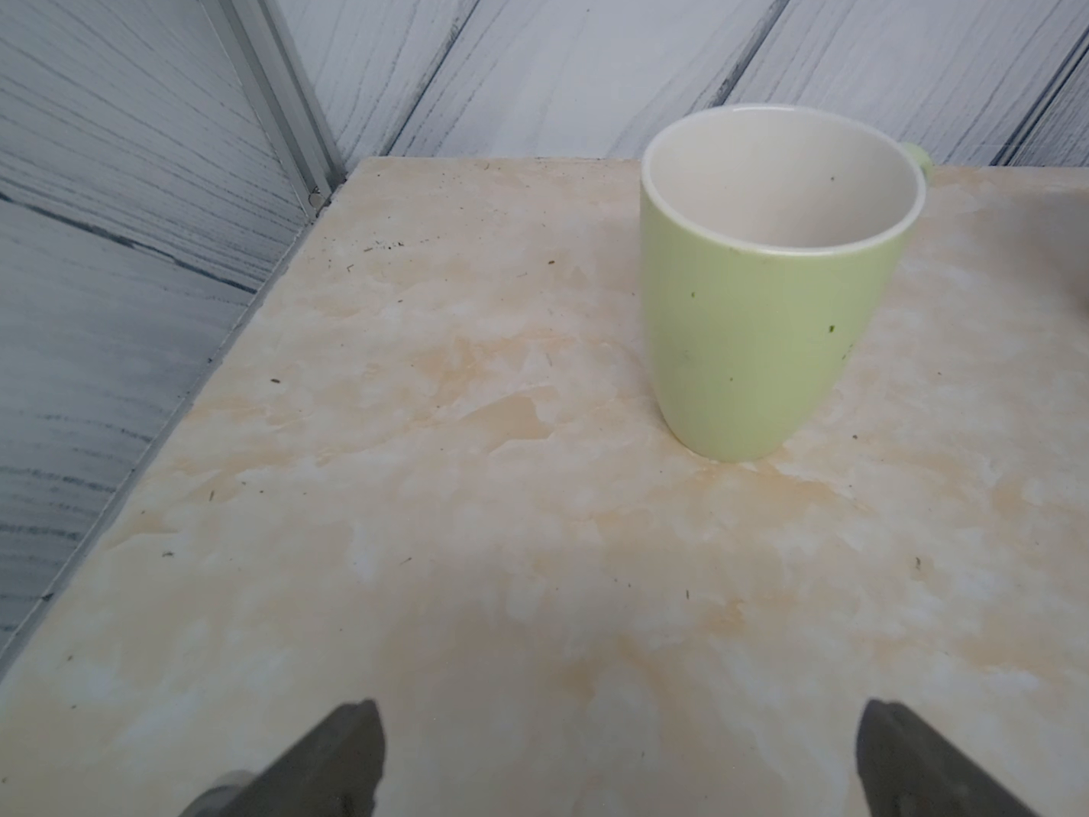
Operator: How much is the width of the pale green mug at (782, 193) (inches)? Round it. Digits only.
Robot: 3
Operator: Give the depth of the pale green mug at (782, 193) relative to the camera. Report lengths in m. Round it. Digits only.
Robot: 0.19
